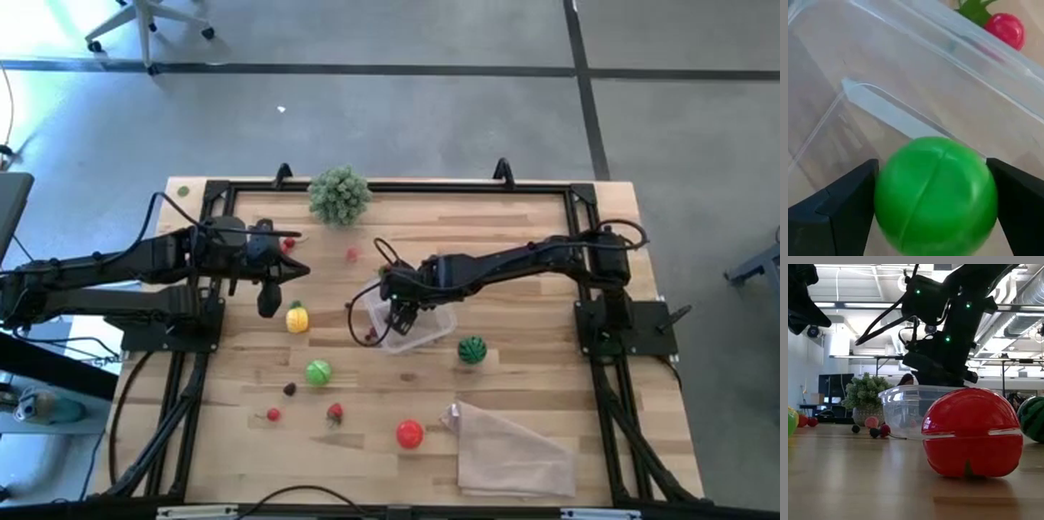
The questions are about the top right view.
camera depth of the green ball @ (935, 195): 7.6 cm
